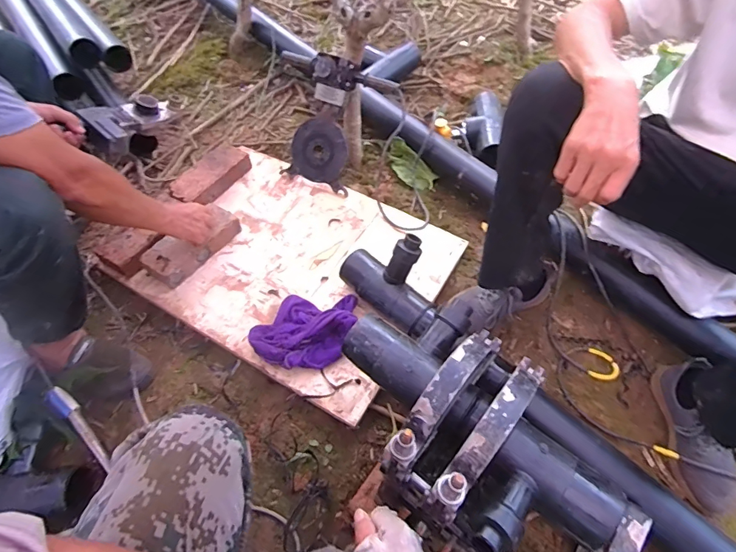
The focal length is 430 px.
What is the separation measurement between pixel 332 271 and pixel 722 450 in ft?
2.822

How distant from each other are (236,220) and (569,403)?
89.4cm

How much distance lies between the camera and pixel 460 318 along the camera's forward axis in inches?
27.61

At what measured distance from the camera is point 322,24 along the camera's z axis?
178.1 centimetres

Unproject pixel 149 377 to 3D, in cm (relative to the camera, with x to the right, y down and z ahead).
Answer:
(-47.1, 21.9, 92.6)

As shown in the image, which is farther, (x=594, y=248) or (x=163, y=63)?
(x=163, y=63)

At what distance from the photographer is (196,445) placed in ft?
1.505

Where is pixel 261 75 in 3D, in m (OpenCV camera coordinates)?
(-0.400, -0.751, 1.615)

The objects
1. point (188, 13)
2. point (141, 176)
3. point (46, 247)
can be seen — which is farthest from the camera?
point (188, 13)

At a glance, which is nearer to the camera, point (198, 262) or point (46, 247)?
point (46, 247)

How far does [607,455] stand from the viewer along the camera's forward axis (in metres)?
0.830

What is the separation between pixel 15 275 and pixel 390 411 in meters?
0.681

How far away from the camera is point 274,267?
3.510 ft

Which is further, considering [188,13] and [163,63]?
[188,13]

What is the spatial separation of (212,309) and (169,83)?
1022mm

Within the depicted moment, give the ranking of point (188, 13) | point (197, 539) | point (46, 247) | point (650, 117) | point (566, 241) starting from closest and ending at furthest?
1. point (197, 539)
2. point (46, 247)
3. point (650, 117)
4. point (566, 241)
5. point (188, 13)

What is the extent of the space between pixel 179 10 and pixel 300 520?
6.659ft

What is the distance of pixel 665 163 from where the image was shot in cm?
81.4

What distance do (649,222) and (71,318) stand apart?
1.117 meters

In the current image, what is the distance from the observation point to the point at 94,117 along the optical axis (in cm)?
91.7

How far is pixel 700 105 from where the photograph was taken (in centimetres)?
71.9

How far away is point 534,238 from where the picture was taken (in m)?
0.808

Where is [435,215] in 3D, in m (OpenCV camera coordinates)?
(0.186, -0.166, 1.182)
